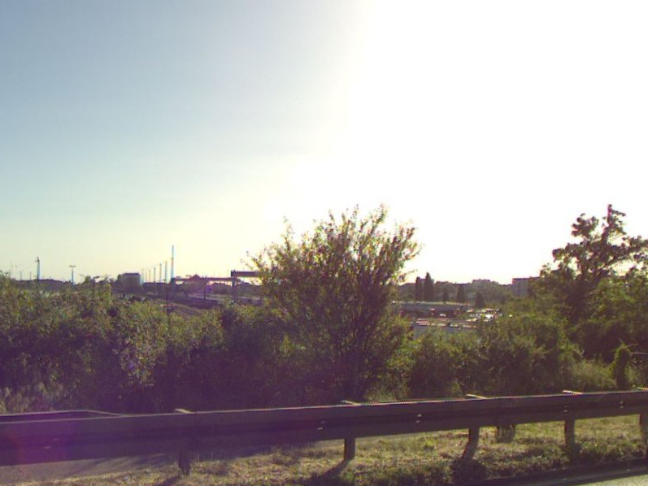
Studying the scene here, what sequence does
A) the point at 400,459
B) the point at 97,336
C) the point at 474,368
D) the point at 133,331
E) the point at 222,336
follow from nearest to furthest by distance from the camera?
1. the point at 400,459
2. the point at 97,336
3. the point at 133,331
4. the point at 222,336
5. the point at 474,368

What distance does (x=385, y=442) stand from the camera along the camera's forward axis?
28.7ft

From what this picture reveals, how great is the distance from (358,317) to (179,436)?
24.1 feet

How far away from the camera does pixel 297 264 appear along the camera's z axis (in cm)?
1310

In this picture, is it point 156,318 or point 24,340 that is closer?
point 24,340

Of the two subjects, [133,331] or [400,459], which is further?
[133,331]

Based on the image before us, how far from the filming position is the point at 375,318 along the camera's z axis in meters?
13.6

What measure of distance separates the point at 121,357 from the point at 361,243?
6.02 meters

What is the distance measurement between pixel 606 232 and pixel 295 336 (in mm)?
27734

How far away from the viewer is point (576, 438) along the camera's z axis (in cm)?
997

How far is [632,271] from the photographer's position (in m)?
27.0

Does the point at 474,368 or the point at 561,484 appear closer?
the point at 561,484

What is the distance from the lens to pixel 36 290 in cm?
1005

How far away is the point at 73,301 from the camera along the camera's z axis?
11.0 m

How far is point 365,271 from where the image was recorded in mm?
13389

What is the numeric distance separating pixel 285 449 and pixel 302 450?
164 millimetres

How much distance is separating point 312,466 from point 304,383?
19.8ft

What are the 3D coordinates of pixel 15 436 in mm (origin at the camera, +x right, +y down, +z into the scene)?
(-2163, 1305, 5318)

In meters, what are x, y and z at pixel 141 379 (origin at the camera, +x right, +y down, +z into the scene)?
(-2.28, 1.66, 9.85)

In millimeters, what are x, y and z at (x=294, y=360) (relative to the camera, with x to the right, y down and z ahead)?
(-509, 1968, 14036)

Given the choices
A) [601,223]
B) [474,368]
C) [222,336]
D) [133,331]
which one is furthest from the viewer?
[601,223]

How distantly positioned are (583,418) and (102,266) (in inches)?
279

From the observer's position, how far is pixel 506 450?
8.89 metres
